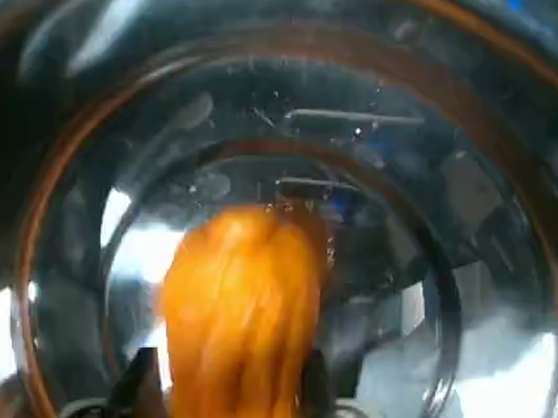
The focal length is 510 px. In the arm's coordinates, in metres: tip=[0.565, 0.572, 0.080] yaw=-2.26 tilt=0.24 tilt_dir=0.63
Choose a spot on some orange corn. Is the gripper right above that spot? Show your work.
Orange corn: at (231, 308)
Spot straight below the gripper: (231, 370)
Offset right in the image ≈ 0.008 m
Offset up in the image ≈ 0.027 m
Image right, in the arm's axes = (cos(yaw), sin(yaw)) = (cos(-2.26), sin(-2.26)) = (-0.636, -0.772)
Image up, in the arm's axes = (-sin(yaw), cos(yaw)) = (0.772, -0.636)
Move = offset right × image right + offset up × image up = 0.008 × (-0.636, -0.772) + 0.027 × (0.772, -0.636) = (0.016, -0.023) m
Goal = tip + move = (0.565, 0.572) + (0.016, -0.023) = (0.581, 0.549) m
Length of the move = √(0.016² + (-0.023)²) = 0.028 m
Lined up (within 0.02 m)? 0.028 ≥ 0.02, so no
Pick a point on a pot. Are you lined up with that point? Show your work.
Pot: at (467, 75)
Spot straight below the gripper: (231, 370)
Offset right in the image ≈ 0.074 m
Offset up in the image ≈ 0.093 m
Image right, in the arm's axes = (cos(yaw), sin(yaw)) = (cos(-2.26), sin(-2.26)) = (-0.636, -0.772)
Image up, in the arm's axes = (-sin(yaw), cos(yaw)) = (0.772, -0.636)
Move = offset right × image right + offset up × image up = 0.074 × (-0.636, -0.772) + 0.093 × (0.772, -0.636) = (0.025, -0.116) m
Goal = tip + move = (0.565, 0.572) + (0.025, -0.116) = (0.590, 0.456) m
Length of the move = √(0.025² + (-0.116)²) = 0.119 m
Lined up (within 0.02 m)? 0.119 ≥ 0.02, so no
